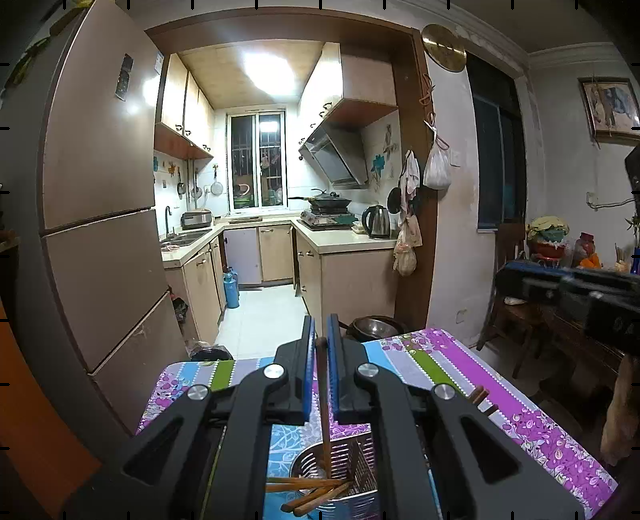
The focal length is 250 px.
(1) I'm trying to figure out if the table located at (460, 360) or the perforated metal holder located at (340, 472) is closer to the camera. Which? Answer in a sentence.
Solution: The perforated metal holder is closest.
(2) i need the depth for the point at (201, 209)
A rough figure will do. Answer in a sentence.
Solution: The depth is 9 feet.
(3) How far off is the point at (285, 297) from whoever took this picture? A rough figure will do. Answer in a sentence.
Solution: The camera is 8 feet from the point at (285, 297).
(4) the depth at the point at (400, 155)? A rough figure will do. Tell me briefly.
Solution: Estimated at 5 feet.
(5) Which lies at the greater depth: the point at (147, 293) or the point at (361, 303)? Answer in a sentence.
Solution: It would be the point at (361, 303).
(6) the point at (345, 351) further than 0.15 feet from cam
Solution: yes
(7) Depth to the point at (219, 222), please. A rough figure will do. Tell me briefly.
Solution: Around 9 feet.
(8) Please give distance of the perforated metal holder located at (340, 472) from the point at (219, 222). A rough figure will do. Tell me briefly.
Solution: Estimated: 9 feet.
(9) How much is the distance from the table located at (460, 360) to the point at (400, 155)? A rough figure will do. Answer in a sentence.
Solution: I get 4 feet.
